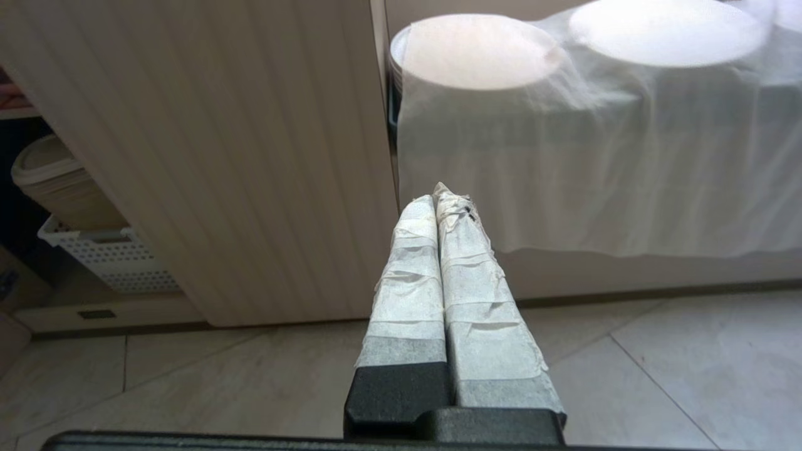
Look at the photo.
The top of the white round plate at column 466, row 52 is 501 millimetres above the floor.
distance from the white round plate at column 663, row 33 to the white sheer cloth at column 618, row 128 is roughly 168 millimetres
